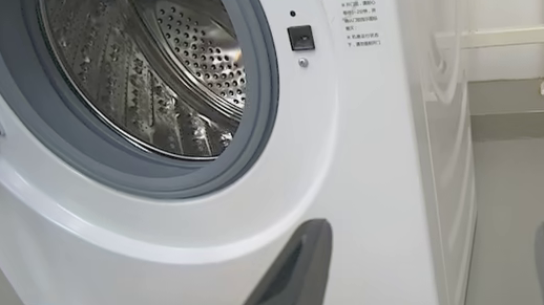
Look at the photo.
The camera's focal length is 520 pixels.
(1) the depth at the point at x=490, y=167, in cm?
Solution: I'd say 108.2 centimeters.
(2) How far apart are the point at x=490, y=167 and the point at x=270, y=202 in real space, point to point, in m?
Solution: About 0.689 meters.
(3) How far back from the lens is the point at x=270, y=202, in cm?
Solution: The camera is 58.0 centimeters from the point at x=270, y=202.
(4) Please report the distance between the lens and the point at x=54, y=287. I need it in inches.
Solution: The camera is 30.3 inches from the point at x=54, y=287.
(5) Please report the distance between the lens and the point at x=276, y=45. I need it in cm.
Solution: 48.9 centimeters or so.
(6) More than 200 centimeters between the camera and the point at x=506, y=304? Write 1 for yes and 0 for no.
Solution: 0
